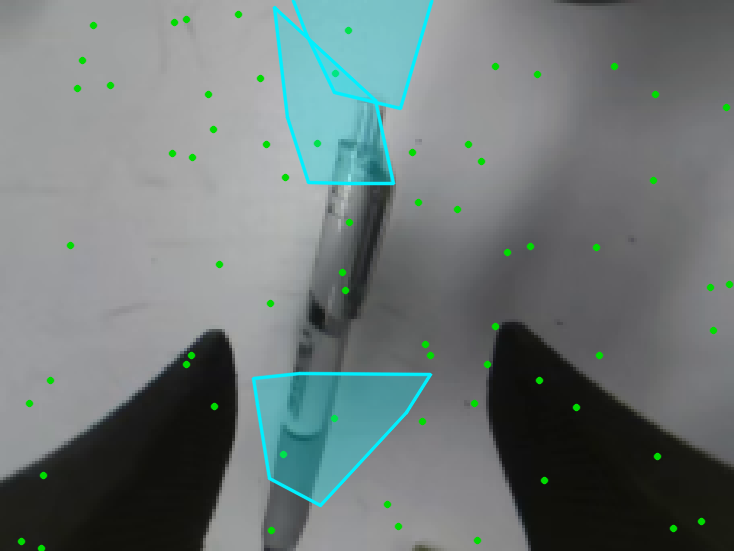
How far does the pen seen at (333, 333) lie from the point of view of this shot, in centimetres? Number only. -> 15.9
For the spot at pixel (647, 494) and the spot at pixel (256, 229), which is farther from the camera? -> spot at pixel (256, 229)
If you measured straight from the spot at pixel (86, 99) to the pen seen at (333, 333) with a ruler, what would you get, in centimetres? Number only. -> 9.7
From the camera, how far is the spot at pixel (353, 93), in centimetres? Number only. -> 15.2
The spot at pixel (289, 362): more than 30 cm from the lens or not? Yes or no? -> no
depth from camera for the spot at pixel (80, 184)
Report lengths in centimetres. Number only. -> 16.7
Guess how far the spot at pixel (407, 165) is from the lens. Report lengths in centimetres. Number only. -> 15.4
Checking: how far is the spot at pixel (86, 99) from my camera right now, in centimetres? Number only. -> 16.1
